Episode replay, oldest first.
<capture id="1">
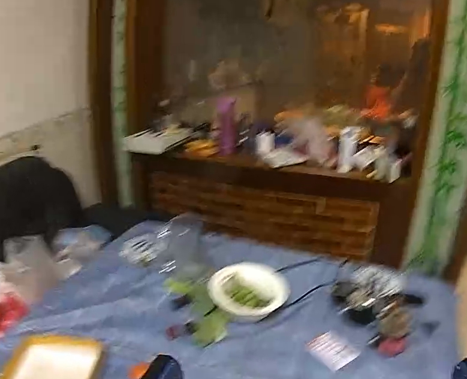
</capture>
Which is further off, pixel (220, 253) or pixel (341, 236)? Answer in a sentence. The more distant is pixel (341, 236).
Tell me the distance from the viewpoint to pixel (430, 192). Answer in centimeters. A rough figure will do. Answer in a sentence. It's about 130 cm away.
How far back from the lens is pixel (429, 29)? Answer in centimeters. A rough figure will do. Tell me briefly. Somewhere near 106 cm.
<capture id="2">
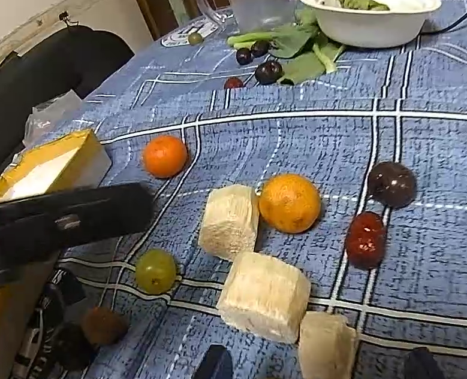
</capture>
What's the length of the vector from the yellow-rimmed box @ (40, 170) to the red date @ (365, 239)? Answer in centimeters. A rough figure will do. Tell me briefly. Around 38 cm, point to point.
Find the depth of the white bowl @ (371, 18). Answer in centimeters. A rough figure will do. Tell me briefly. Roughly 31 cm.
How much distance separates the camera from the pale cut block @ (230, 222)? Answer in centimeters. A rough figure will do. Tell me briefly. Roughly 18 cm from the viewpoint.
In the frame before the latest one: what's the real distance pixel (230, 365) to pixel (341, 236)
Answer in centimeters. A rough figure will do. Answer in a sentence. I'd say 90 cm.
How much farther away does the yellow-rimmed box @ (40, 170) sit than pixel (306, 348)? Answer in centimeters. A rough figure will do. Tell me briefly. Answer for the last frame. 28 cm more distance.
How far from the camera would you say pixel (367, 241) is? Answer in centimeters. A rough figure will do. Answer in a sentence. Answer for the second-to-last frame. The camera is 134 cm from pixel (367, 241).
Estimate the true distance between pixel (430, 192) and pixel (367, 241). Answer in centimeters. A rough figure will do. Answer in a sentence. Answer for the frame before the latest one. It comes to 33 cm.
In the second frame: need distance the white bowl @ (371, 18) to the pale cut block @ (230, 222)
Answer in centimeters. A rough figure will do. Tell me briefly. Around 25 cm.
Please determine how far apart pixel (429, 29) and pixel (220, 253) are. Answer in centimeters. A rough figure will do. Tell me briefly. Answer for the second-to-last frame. Looks like 101 cm.
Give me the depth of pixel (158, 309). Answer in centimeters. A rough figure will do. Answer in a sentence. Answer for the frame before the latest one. The depth is 74 cm.
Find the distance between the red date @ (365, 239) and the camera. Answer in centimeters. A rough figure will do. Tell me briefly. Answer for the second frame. 16 cm from the camera.
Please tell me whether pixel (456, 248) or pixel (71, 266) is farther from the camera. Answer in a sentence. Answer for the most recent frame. Pixel (71, 266) sits farther back.
